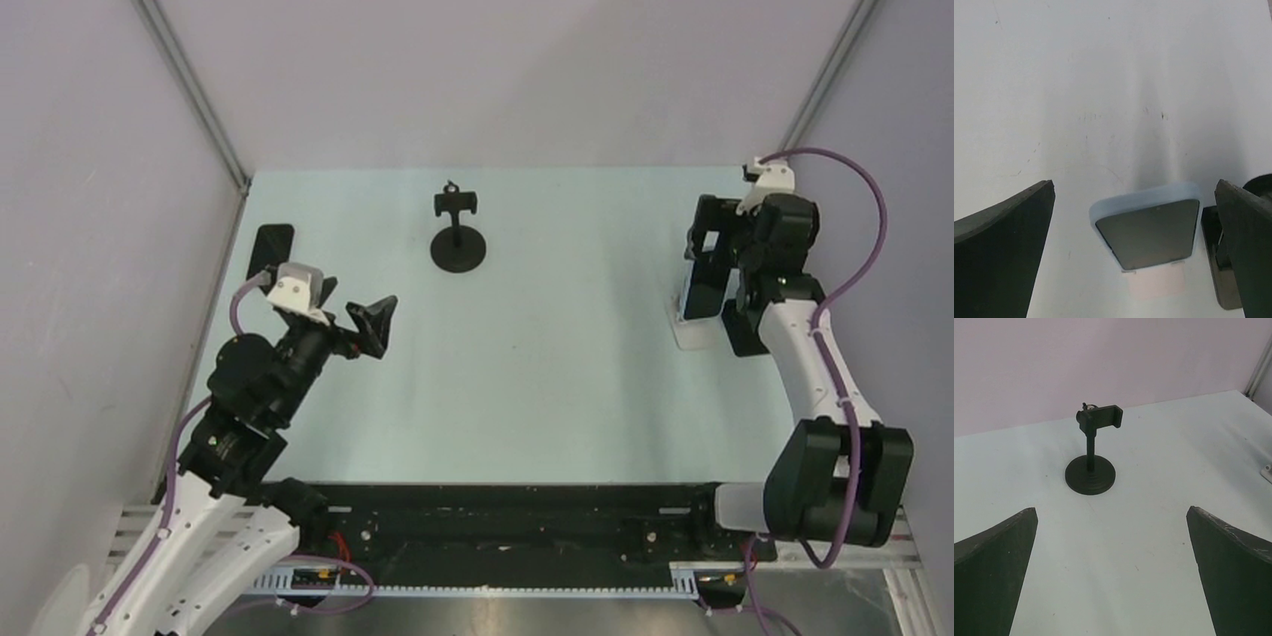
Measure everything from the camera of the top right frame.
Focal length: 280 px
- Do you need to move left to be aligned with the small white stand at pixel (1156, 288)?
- No
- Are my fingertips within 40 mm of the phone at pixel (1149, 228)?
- No
